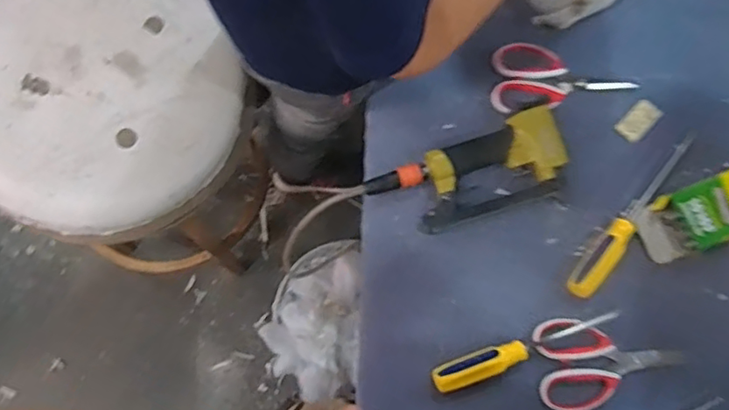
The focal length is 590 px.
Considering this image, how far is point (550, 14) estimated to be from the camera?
0.820 metres

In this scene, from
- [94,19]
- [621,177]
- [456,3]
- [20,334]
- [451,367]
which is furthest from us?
[20,334]

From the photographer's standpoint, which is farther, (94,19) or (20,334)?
(20,334)

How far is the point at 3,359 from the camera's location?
1.481 meters

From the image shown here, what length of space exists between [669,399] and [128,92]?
0.839 meters

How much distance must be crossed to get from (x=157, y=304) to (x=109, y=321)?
13.1 cm

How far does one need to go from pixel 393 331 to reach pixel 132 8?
631mm

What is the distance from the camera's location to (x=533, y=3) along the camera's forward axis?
827mm

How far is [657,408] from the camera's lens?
0.722 m

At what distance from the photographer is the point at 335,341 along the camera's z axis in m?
1.127

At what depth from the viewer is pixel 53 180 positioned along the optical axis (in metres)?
0.828

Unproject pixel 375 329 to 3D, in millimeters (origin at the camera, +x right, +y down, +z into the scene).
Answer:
(13, 160, 747)

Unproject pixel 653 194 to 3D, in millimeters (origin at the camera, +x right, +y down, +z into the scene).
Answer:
(383, -13, 793)

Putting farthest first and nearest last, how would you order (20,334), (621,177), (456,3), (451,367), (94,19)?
(20,334) → (94,19) → (621,177) → (451,367) → (456,3)

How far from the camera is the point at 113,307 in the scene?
4.983ft

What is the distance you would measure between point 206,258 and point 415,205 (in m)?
0.646

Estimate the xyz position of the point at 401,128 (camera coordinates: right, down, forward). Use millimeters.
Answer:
(51, -106, 817)

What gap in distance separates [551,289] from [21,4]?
2.969 ft

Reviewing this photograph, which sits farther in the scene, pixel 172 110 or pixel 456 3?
pixel 172 110

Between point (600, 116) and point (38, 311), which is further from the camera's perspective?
point (38, 311)

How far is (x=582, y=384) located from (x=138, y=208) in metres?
0.646

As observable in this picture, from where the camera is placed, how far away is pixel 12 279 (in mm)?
1542

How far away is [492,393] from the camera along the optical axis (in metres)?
0.721
